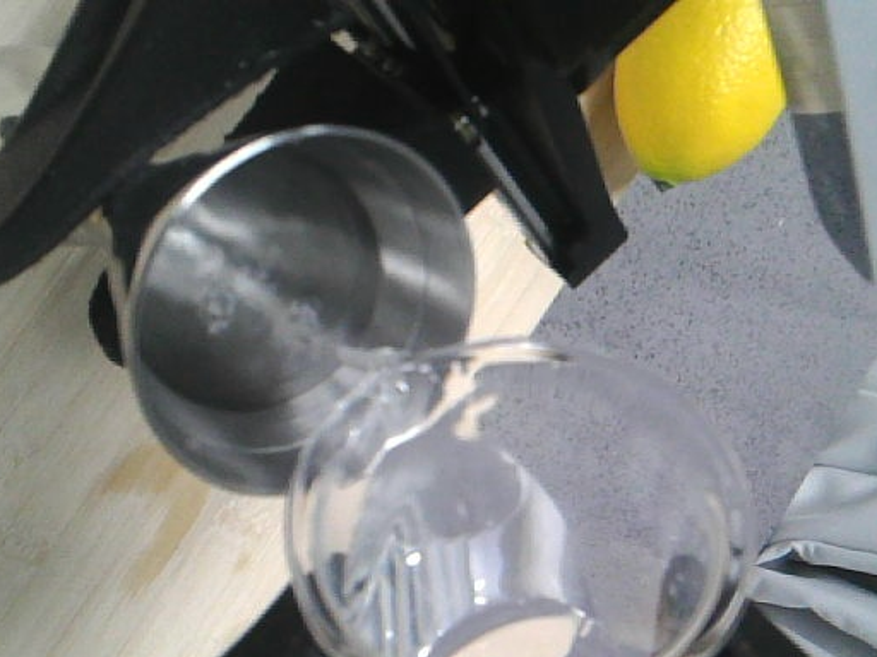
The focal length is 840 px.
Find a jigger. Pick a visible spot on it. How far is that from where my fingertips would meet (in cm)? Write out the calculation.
Where the fingertips would meet: at (523, 620), depth ≈ 11.7 cm
Jigger: at (290, 283), depth ≈ 11.7 cm
Forward = object depth − fingertip depth = 11.7 − 11.7 = 0.0 cm
Right of the fingertips ≈ -3.2 cm
Down from the fingertips ≈ -4.7 cm
Distance = √(forward² + right² + down²) = √(0.0² + (-3.2)² + (-4.7)²) = 5.7 cm
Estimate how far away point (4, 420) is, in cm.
22.4
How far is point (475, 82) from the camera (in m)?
0.149
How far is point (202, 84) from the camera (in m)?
0.119
